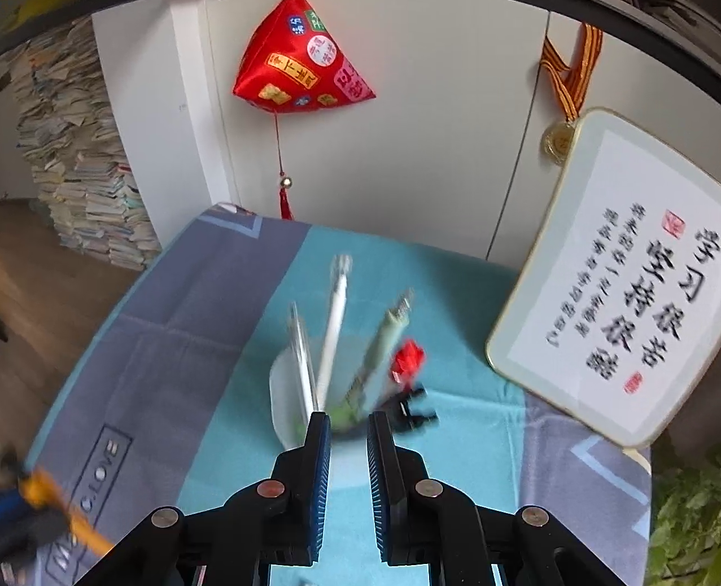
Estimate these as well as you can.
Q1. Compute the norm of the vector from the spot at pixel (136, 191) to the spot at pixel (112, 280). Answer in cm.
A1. 47.2 centimeters.

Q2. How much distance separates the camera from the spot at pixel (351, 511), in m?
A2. 0.208 meters.

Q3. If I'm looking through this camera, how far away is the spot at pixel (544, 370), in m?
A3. 0.261 meters.

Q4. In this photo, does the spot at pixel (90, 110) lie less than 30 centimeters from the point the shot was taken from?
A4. Nope.

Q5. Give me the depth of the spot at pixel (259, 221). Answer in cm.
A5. 42.6 centimeters.

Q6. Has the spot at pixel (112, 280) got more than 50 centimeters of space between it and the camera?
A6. Yep.

